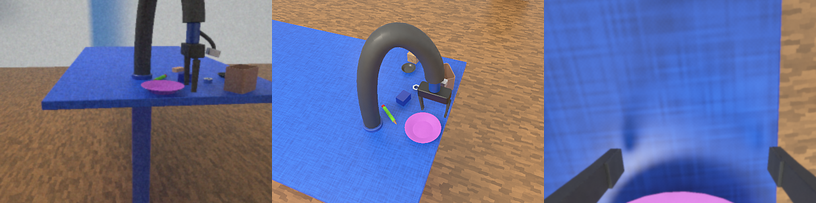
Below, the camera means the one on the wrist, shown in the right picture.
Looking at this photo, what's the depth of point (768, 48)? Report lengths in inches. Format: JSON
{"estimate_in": 4.6}
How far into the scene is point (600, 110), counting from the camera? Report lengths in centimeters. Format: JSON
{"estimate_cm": 13.5}
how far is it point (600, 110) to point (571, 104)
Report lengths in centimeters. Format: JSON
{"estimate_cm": 2.0}
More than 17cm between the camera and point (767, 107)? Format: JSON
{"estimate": false}
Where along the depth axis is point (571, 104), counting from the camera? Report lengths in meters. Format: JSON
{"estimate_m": 0.136}
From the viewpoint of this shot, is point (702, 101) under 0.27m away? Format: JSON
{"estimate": true}
